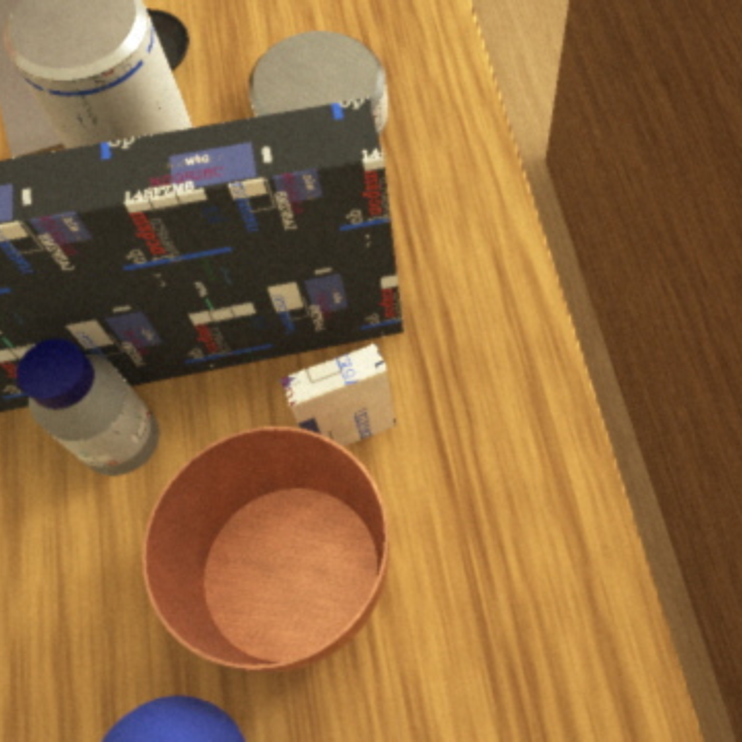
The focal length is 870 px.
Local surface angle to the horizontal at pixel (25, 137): 0°
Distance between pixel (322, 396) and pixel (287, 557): 3.6 inches
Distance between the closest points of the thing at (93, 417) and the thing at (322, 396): 3.1 inches
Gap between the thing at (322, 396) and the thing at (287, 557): 0.4 inches
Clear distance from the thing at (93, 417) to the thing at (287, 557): 2.0 inches
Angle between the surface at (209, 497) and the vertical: 9°
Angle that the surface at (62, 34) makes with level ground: 0°
